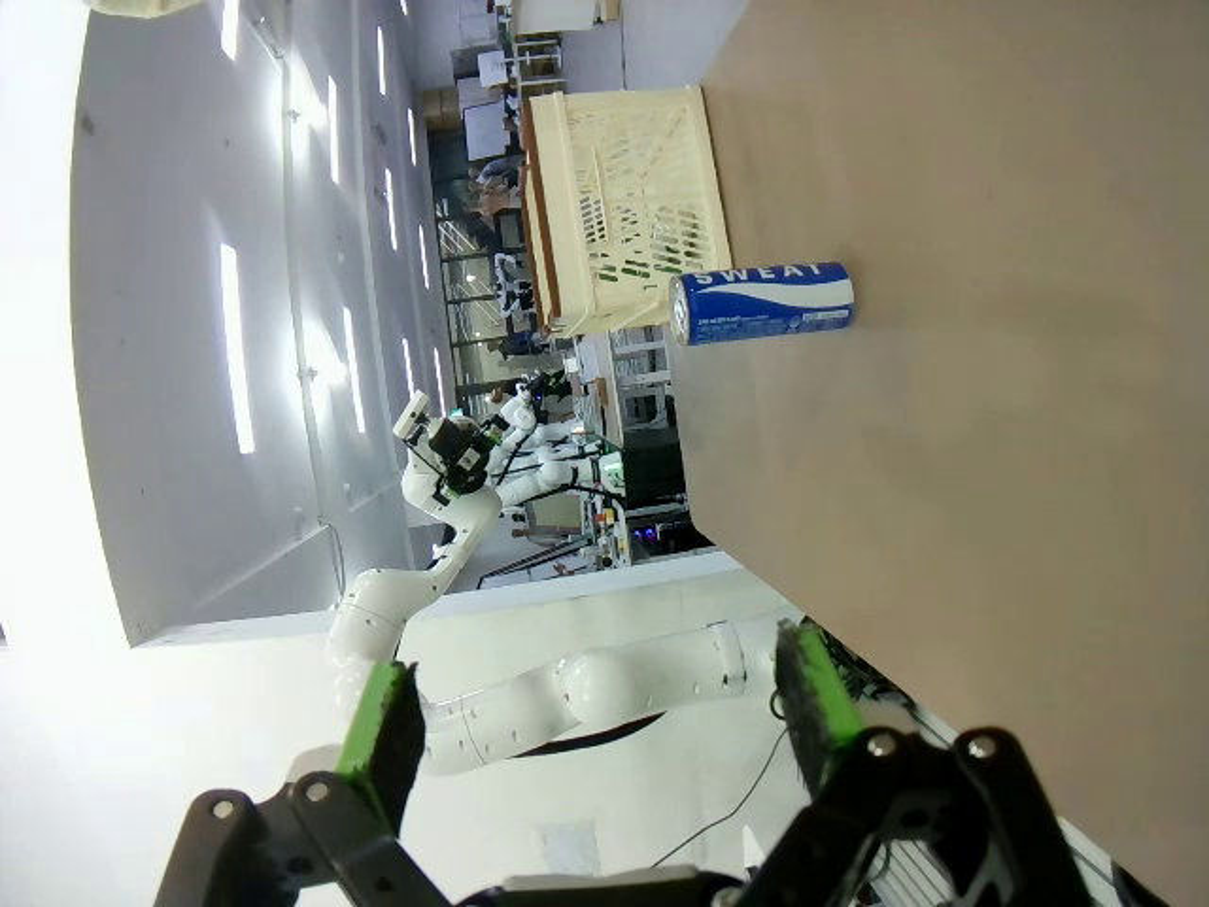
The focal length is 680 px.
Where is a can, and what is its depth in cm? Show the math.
Location: (741, 303)
Edge pixels: (757, 269), (765, 335)
Apparent span = sqrt((765 - 757)^2 + (335 - 269)^2) = 66 px
True span: about 4.8 cm
Depth = focal length * true span / apparent span = 680 * 4.8 / 66 = 49.5 cm
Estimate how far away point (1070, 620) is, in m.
0.283
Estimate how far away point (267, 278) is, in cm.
347.7
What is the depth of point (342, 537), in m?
4.198
